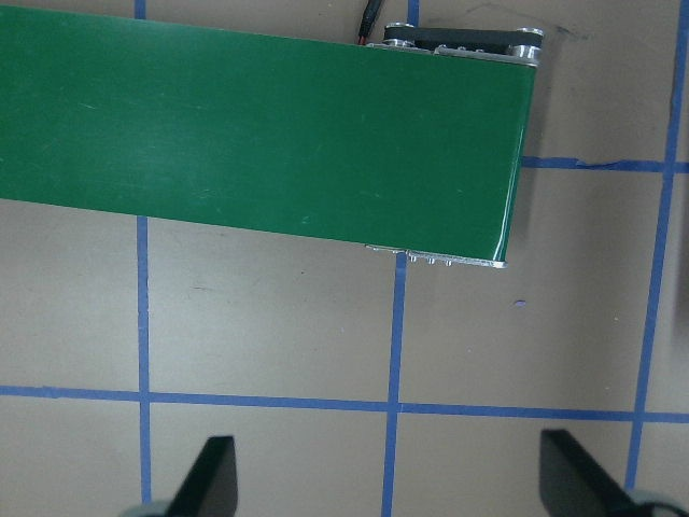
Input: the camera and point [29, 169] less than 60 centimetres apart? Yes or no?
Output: Yes.
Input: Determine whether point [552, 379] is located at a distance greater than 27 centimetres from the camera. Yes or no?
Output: Yes.
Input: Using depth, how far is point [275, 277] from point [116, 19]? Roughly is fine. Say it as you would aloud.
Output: Twenty-five centimetres.
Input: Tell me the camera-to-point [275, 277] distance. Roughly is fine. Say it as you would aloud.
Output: Forty-eight centimetres.
